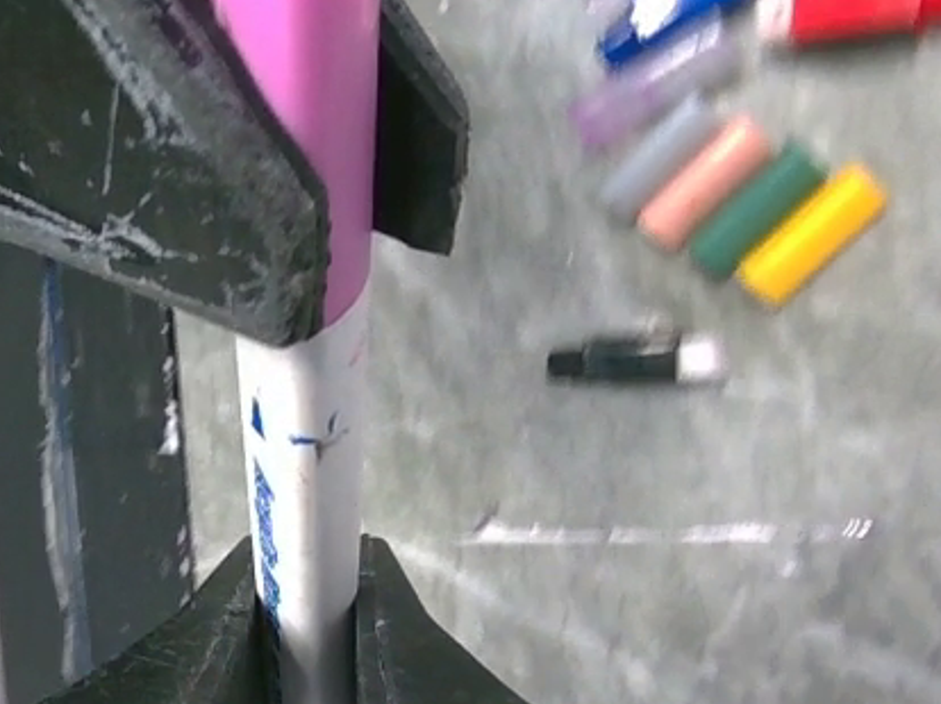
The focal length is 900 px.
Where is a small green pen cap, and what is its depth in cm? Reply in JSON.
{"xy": [789, 180], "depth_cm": 19.1}
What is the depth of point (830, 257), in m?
0.194
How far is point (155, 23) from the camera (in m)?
0.065
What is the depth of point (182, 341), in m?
0.315
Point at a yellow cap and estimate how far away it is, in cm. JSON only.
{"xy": [851, 200], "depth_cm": 18.4}
